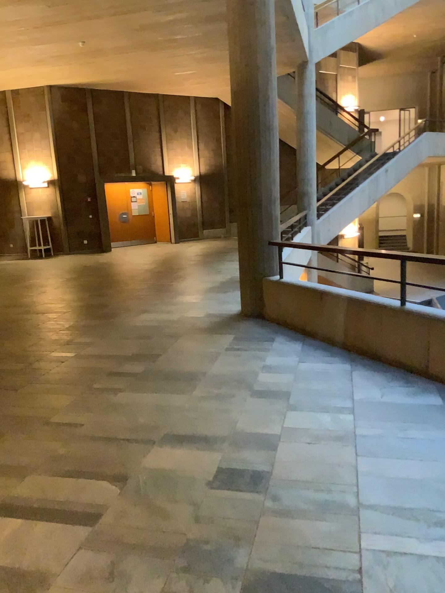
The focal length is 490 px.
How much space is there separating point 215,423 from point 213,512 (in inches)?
36.6

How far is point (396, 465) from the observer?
269 centimetres

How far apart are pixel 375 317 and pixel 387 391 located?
87 cm

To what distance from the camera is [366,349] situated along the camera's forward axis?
447cm

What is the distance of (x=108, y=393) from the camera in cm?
389

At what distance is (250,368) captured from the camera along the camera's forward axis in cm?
431

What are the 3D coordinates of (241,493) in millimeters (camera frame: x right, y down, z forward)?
(100, 1044, 2523)

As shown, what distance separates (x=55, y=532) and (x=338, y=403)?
6.72 ft

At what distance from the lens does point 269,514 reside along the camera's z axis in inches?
92.2

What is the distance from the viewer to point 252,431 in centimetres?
318

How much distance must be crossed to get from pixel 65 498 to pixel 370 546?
5.00 ft

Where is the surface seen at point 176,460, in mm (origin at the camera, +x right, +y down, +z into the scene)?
(-264, 995, 2861)

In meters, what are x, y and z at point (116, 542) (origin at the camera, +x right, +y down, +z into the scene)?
(-0.47, 1.13, 2.21)

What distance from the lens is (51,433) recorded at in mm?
3305

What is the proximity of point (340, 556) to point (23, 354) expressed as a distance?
12.6ft

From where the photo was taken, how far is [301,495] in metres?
2.47

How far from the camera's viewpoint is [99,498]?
8.34 feet
